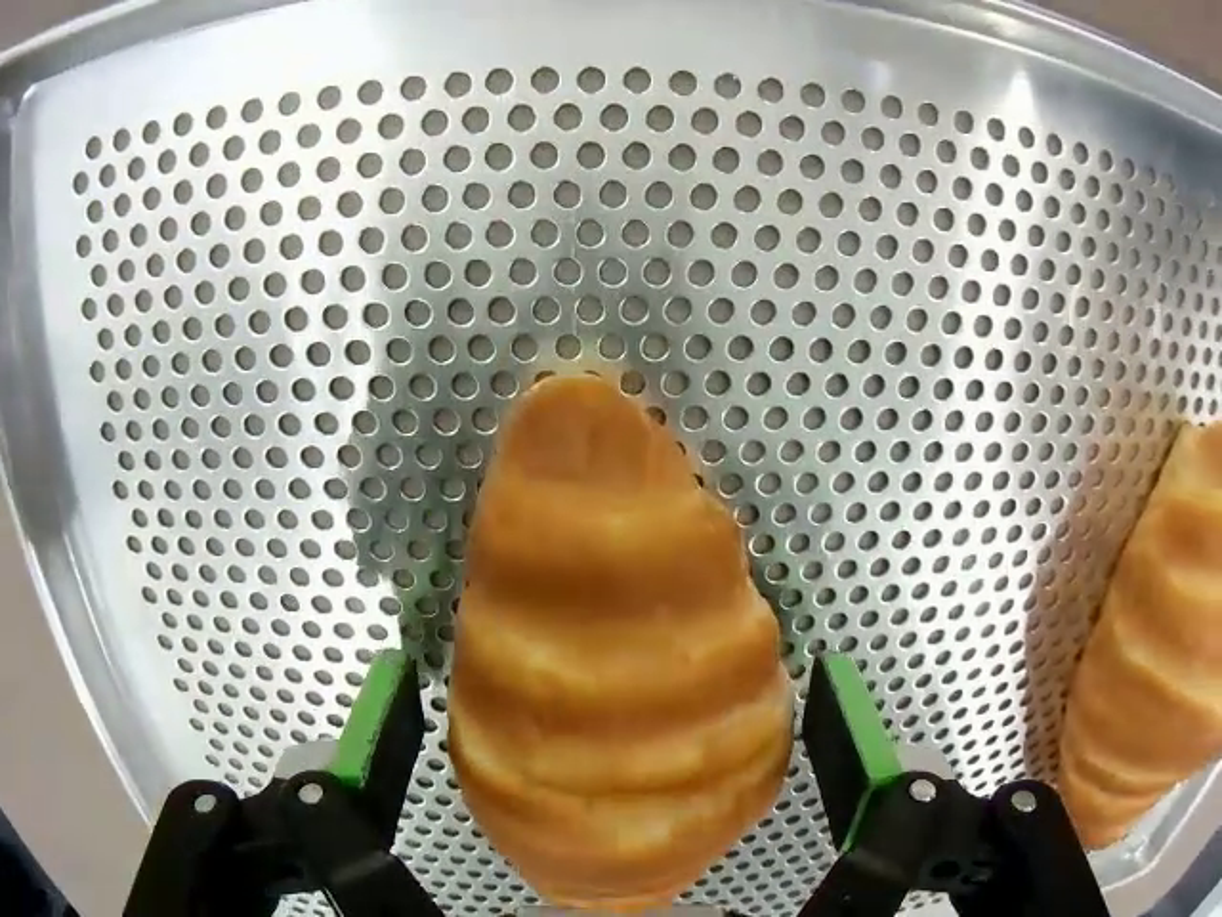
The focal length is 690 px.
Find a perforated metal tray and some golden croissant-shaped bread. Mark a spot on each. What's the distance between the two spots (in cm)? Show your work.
Perforated metal tray: pixel (892, 247), depth ≈ 12.3 cm
Golden croissant-shaped bread: pixel (621, 725), depth ≈ 10.6 cm
Gap across the image ≈ 10.0 cm
Depth gap = 12.3 - 10.6 = 1.7 cm
Distance = √(gap across the image² + depth gap²) = √(10.0² + 1.7²) = 10.1 cm
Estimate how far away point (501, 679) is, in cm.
10.9
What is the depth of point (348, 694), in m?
0.154
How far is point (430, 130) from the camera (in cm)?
11.1
